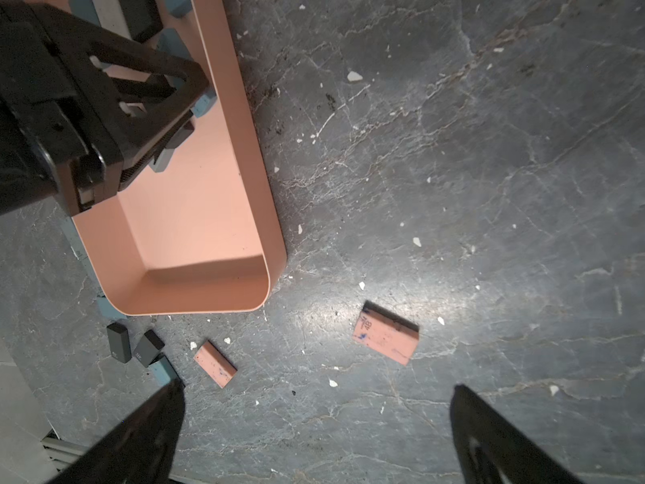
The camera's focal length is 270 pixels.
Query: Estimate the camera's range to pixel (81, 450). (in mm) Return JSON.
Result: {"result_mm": 493}
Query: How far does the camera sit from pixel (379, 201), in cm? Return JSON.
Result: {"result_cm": 18.5}
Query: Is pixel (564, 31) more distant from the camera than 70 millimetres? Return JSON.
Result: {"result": true}
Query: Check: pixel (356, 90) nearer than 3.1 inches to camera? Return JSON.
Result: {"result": false}
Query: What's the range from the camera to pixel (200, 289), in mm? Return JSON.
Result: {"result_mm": 247}
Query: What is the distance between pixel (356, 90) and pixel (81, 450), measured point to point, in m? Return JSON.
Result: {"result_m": 0.720}
